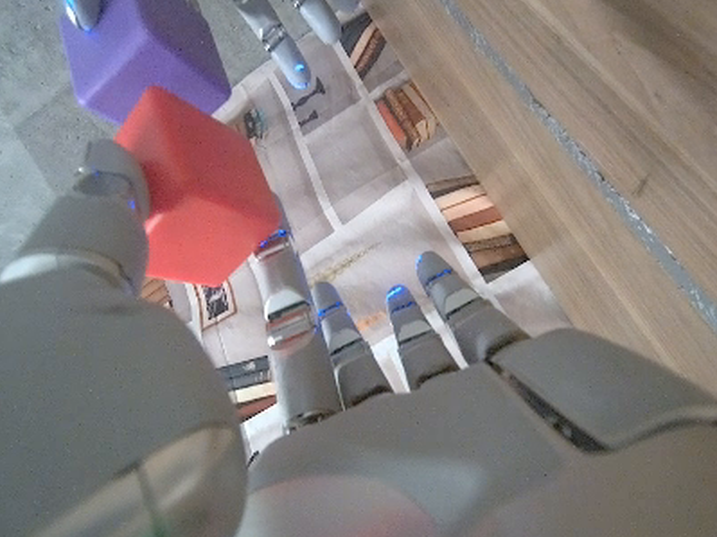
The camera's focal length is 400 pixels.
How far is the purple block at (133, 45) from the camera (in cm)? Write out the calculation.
Actual size ≈ 5.4 cm
Endpoints: (69, 60), (209, 28)
Size in pixels = √((209 − 69)² + (60 − 28)²) = 144 px
Depth = focal length × actual size ÷ size in pixels = 400 × 5.4 ÷ 144 = 15.0 cm
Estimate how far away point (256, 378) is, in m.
0.641
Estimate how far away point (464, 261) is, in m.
0.588
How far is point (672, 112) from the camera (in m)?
0.199
